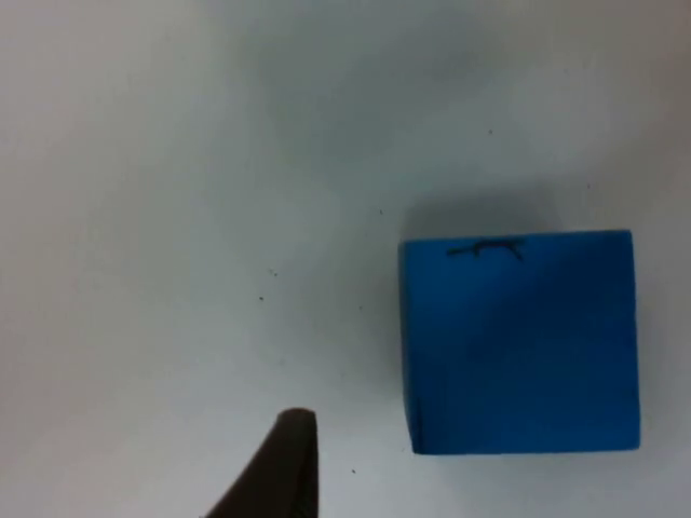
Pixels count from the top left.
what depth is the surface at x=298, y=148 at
The depth of the surface at x=298, y=148 is 19.2 centimetres.

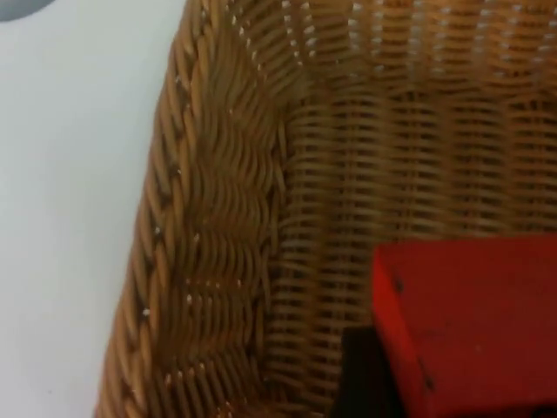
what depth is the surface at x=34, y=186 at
The depth of the surface at x=34, y=186 is 24.9 centimetres.

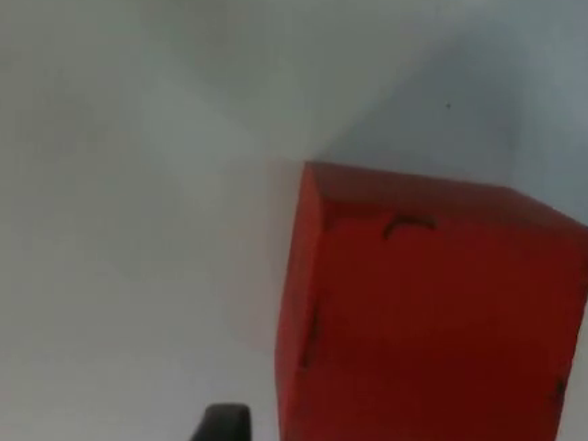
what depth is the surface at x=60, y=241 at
The depth of the surface at x=60, y=241 is 19.0 centimetres.

